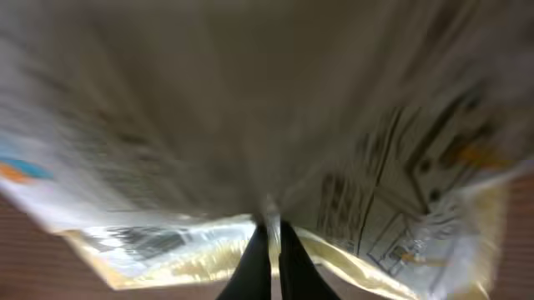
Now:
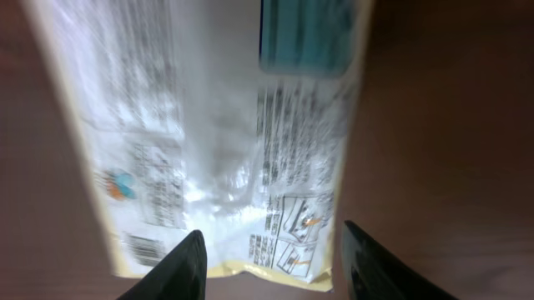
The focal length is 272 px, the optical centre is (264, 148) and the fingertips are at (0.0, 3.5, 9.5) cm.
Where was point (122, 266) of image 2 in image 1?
[107, 274]
